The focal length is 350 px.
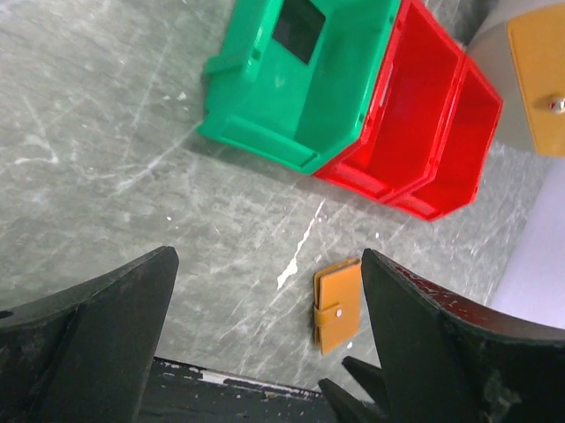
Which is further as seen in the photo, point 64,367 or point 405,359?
point 405,359

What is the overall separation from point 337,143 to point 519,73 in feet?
0.907

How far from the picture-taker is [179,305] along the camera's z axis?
319 millimetres

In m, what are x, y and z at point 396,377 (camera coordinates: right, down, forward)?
(0.035, 0.050, 0.104)

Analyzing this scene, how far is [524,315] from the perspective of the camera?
2.488ft

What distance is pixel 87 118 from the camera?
0.246 metres

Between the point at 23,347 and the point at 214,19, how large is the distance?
0.949 feet

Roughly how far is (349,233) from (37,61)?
1.138 ft

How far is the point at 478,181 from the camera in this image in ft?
1.462

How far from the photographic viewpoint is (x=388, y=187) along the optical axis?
39.3 centimetres

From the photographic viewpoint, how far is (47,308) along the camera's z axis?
80mm

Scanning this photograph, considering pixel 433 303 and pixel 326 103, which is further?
pixel 326 103

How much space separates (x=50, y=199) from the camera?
24.3 cm

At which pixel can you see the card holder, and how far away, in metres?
[337,304], 0.417 metres

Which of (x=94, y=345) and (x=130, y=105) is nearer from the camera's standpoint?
(x=94, y=345)

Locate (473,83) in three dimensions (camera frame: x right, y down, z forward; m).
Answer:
(0.224, -0.152, 0.399)

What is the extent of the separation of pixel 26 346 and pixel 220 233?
10.48 inches

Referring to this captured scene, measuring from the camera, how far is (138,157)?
0.890ft
